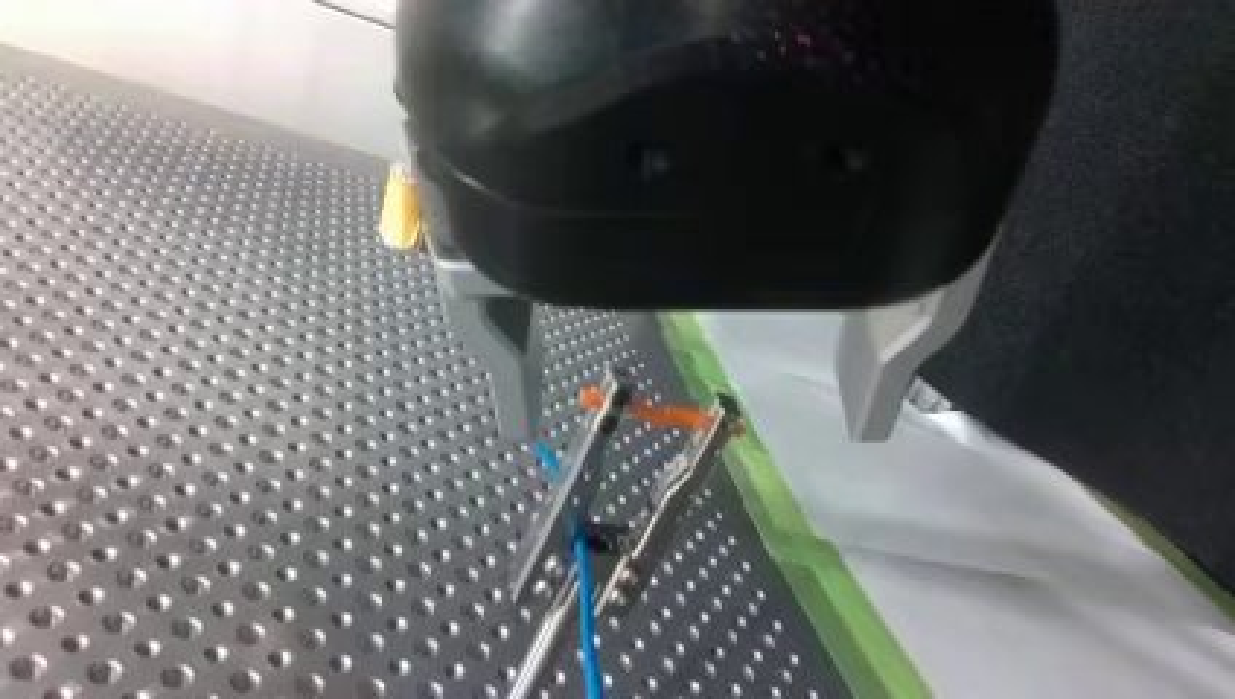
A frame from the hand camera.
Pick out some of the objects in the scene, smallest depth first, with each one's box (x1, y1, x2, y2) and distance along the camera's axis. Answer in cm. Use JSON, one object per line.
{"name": "yellow plastic object", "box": [379, 166, 425, 250], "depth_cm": 35.0}
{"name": "green tape", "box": [661, 315, 932, 699], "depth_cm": 42.9}
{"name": "white paper sheet", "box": [699, 315, 1235, 699], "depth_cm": 56.4}
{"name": "green tape", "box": [1089, 489, 1235, 620], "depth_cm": 74.5}

